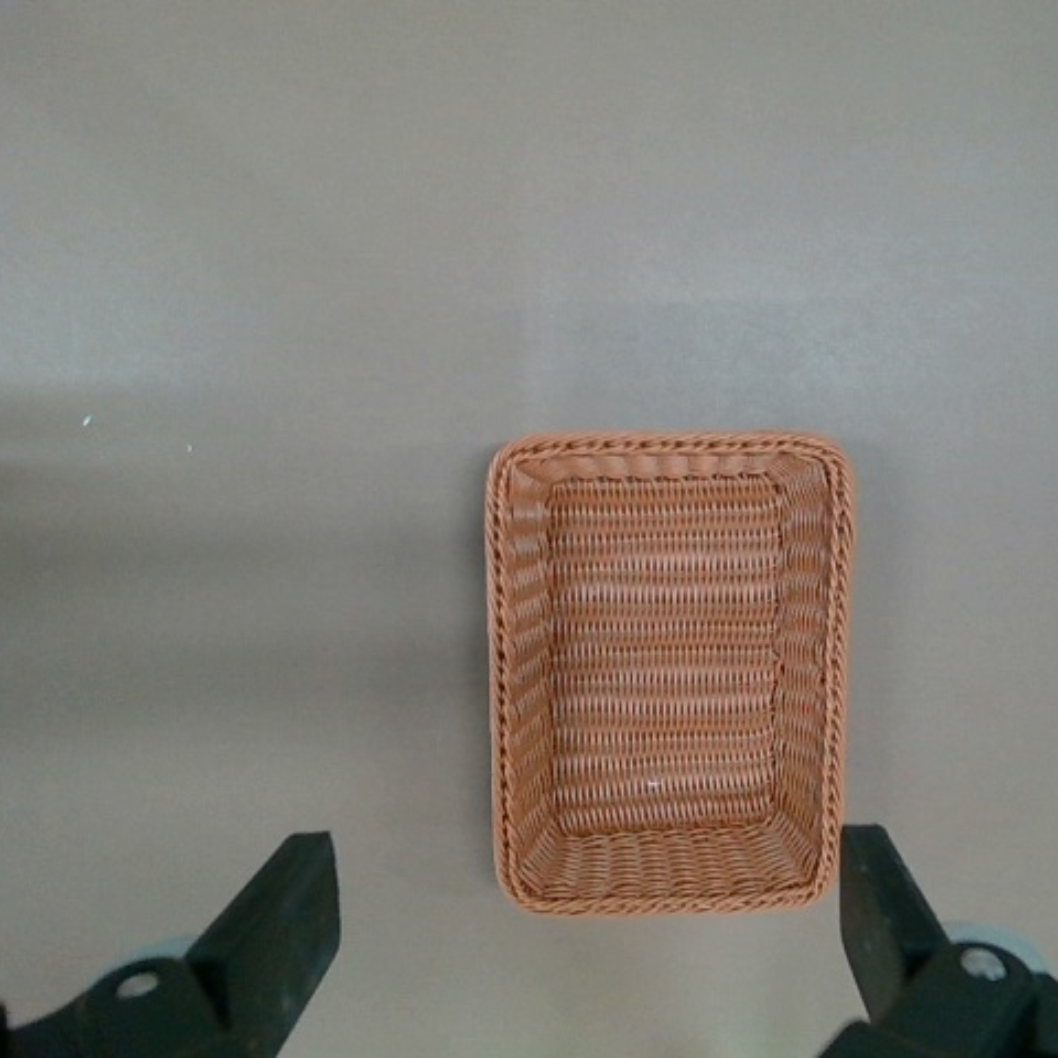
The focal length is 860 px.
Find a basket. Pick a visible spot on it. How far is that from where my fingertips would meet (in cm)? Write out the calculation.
Where the fingertips would meet: pixel (590, 843), depth ~ 16.4 cm
Basket: pixel (668, 567), depth ~ 62.7 cm
Forward = object depth - fingertip depth = 62.7 - 16.4 = 46.3 cm
Right of the fingertips ~ 2.7 cm
Down from the fingertips ~ -3.4 cm
Distance = sqrt(forward**2 + right**2 + down**2) = sqrt(46.3**2 + 2.7**2 + (-3.4)**2) = 46.5 cm
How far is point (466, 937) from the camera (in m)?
0.662
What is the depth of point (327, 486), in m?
0.614
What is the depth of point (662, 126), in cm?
58.6
